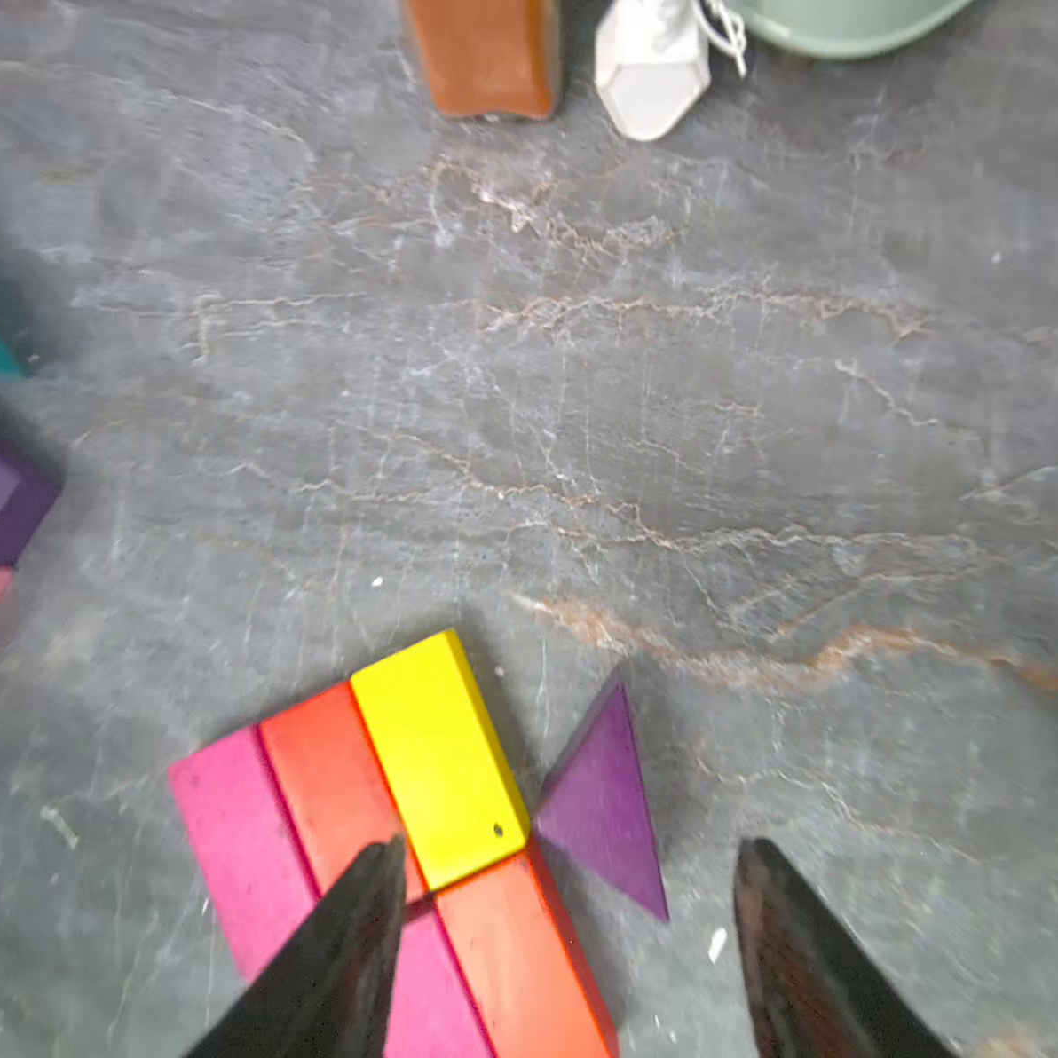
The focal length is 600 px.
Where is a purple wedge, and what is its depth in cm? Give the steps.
Pixel: (603, 812)
Endpoints: (532, 816), (646, 795)
Apparent span = sqrt((646 - 532)^2 + (816 - 795)^2) = 116 px
Actual span ≈ 3.0 cm
Distance from the camera = focal length * actual span / apparent span = 600 * 3.0 / 116 = 15.5 cm
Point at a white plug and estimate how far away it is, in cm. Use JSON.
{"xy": [649, 74], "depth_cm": 16.6}
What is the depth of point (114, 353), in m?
0.20
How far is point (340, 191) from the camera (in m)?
0.20
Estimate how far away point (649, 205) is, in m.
0.19
